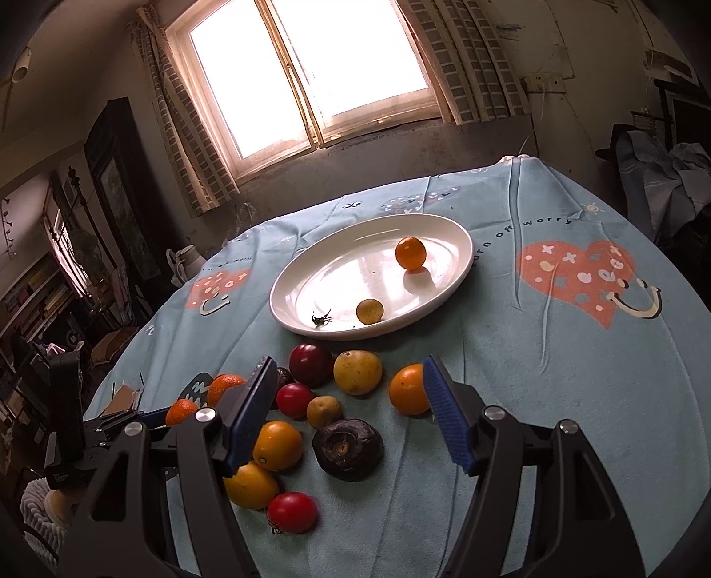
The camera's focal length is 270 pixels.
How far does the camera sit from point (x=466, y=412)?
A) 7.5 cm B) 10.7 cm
A

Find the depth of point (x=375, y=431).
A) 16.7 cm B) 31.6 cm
A

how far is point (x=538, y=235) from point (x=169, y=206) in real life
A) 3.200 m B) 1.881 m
B

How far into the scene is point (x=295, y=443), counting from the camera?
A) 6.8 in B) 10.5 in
A

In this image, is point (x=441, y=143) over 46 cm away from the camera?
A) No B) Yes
B

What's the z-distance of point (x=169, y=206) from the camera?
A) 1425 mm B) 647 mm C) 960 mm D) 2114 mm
A

